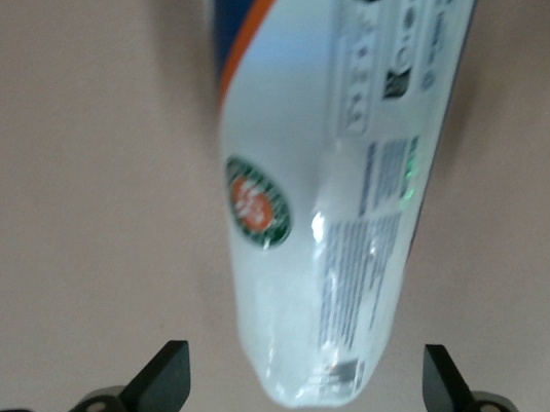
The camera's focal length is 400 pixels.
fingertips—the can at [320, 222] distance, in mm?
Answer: The fingertips are 79 millimeters from the can at [320, 222].
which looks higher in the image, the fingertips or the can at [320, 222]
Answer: The can at [320, 222] is higher in the image.
